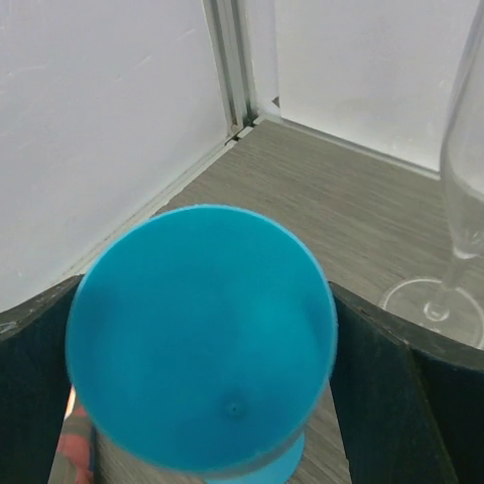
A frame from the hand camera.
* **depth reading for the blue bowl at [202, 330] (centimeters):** 14.5
